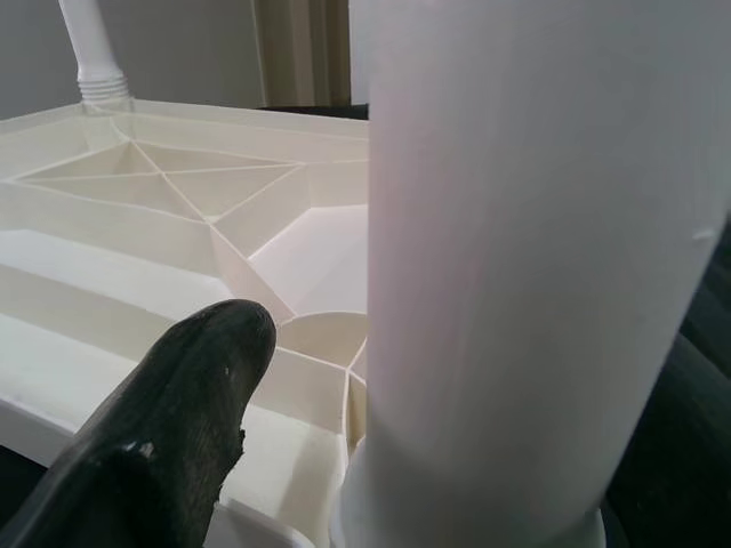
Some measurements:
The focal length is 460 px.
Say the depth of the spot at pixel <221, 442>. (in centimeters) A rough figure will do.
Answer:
7 cm
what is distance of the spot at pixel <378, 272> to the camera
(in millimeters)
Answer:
60 mm
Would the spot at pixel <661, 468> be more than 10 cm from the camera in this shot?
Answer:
no
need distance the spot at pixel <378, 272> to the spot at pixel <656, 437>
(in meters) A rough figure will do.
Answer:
0.04 m
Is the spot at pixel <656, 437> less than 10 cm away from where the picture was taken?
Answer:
yes
